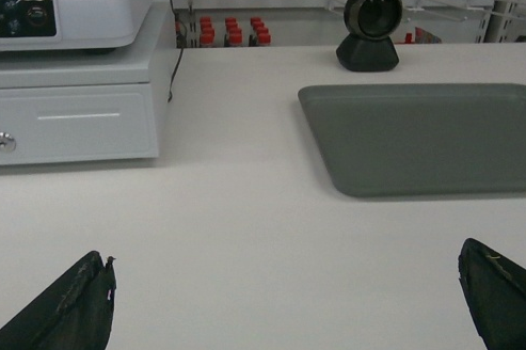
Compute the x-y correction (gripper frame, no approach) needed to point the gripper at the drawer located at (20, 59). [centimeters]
Go 22.2 cm to the left and 5.8 cm down.
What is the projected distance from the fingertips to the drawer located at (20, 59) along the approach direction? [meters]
0.343 m ahead.
